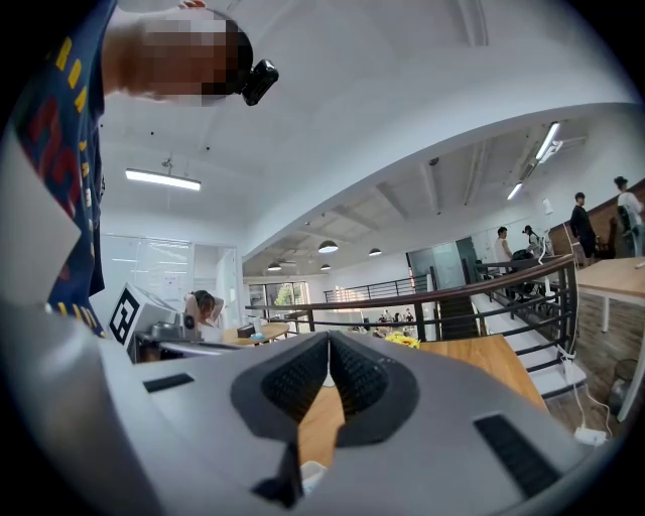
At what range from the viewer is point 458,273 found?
203.96 inches

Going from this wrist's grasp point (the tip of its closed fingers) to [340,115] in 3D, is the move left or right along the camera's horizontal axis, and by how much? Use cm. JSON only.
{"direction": "right", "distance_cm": 16.8}

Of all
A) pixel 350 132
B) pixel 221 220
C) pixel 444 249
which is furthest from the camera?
pixel 444 249

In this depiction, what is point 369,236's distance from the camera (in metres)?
6.780

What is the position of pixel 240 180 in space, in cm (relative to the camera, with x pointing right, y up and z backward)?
(-192.2, 163.6, -283.3)

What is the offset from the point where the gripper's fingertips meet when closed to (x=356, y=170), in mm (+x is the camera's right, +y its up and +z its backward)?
(294, 935, -1330)

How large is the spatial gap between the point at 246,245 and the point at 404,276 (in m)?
5.883

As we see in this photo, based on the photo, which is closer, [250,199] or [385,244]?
[250,199]

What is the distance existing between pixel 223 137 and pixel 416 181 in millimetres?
4759

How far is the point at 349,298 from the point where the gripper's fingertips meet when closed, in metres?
7.140

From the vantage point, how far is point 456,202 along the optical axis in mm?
4600

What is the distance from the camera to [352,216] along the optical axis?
17.386ft

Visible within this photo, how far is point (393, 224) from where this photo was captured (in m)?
6.357

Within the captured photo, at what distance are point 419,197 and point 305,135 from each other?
168.06 inches

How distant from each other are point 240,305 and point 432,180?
18.968 ft

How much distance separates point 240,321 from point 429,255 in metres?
7.171

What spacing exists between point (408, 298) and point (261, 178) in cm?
346.0

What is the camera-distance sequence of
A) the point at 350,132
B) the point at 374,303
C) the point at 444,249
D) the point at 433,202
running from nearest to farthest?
the point at 374,303 → the point at 350,132 → the point at 433,202 → the point at 444,249

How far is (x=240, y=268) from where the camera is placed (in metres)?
3.117

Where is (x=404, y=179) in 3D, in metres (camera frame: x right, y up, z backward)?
(2.146, 2.147, -3.757)

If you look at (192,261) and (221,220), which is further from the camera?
(221,220)

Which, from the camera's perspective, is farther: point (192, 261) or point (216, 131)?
point (192, 261)

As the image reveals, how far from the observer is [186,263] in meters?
2.378

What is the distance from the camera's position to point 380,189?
4.107 metres

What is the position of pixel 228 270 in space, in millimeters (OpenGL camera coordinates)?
(-2351, -346, -3166)

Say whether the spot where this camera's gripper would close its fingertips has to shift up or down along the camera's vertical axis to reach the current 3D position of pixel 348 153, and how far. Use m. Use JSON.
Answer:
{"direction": "up", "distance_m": 1.226}

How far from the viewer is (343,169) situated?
155.7 centimetres
